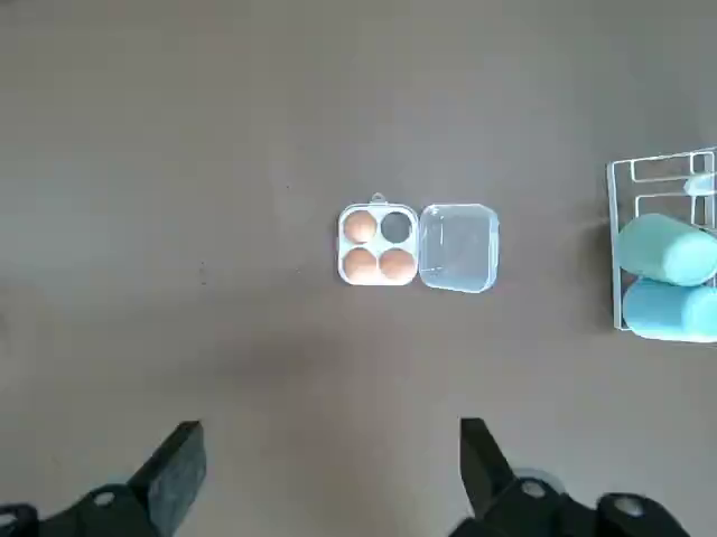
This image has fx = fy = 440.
> With the gripper camera view in mind, would the egg be narrower than 0.02 m? (Y/N)
N
> what's the camera-frame offset from the egg near (360,226) to the carton near (417,247) (left/right, up/down, forward/back)? [m]
right: 0.073 m, down: 0.026 m, forward: 0.010 m
